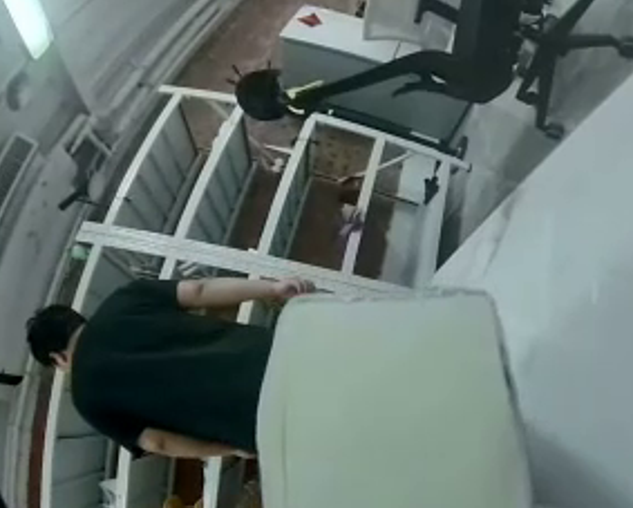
Could you estimate how far the spot at (x=166, y=115) is from the camera?
a: 1.31 m
b: 2.10 m
b
the camera and the spot at (x=213, y=258) less than 0.7 m apart?
a: No
b: Yes
a
How much farther into the scene does the spot at (x=401, y=177) lie than the spot at (x=142, y=480)?
a: 1.10 m
b: 0.78 m
a
Quick one: depth of the spot at (x=316, y=240)?
a: 3.75 m
b: 1.66 m
c: 5.63 m
d: 2.49 m
d
Where along the depth axis is the spot at (x=267, y=242), counting from the camera?
a: 1.80 m
b: 3.10 m
c: 5.36 m
d: 9.24 m
a
